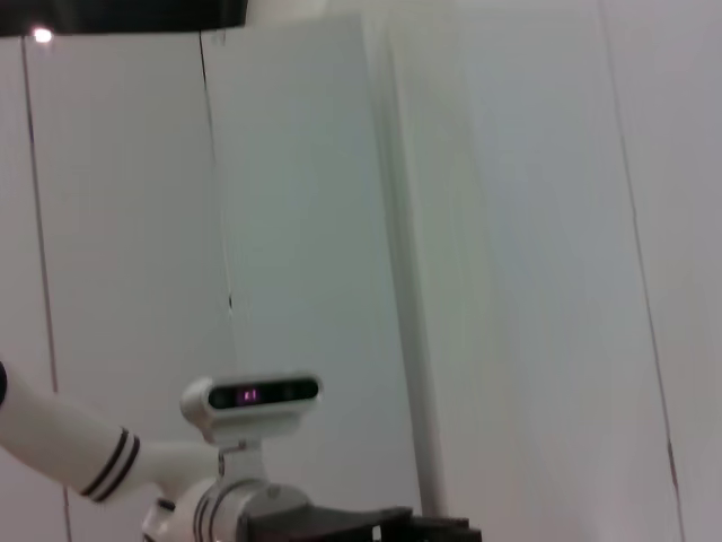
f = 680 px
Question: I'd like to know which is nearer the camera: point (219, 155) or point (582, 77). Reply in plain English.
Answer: That would be point (582, 77).

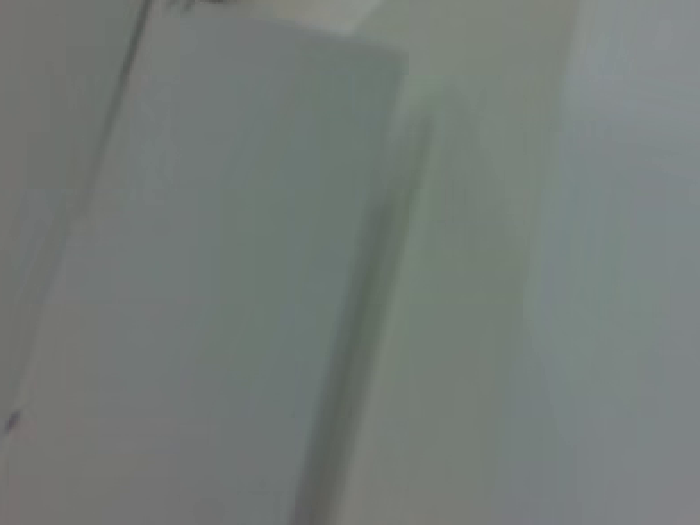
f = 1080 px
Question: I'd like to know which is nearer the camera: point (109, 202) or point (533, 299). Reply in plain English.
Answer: That would be point (533, 299).

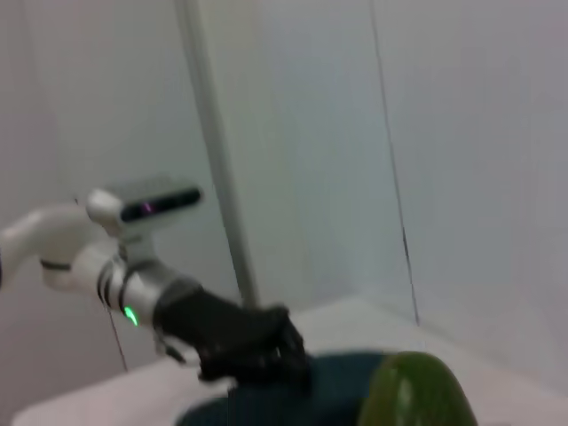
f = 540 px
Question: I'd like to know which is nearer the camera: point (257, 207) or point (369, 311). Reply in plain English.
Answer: That would be point (369, 311).

